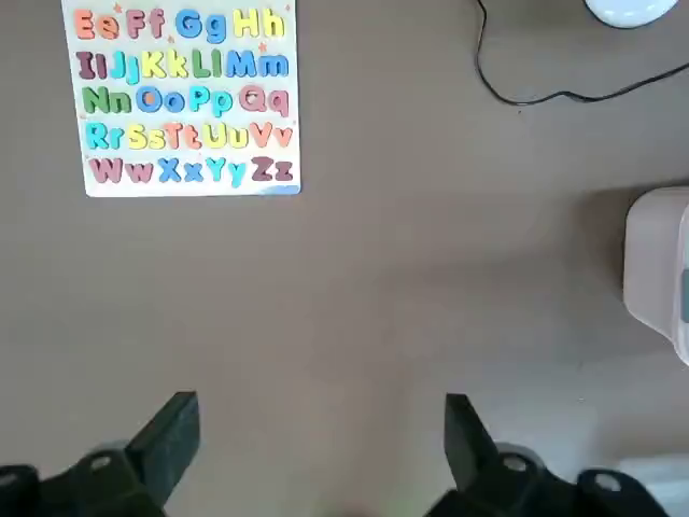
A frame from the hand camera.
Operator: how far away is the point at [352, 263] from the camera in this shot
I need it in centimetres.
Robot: 60.7 centimetres
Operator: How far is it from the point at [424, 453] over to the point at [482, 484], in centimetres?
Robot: 64.1 centimetres
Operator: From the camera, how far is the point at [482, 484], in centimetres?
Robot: 9.0 centimetres
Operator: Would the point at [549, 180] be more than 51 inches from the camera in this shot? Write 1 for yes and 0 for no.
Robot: 0
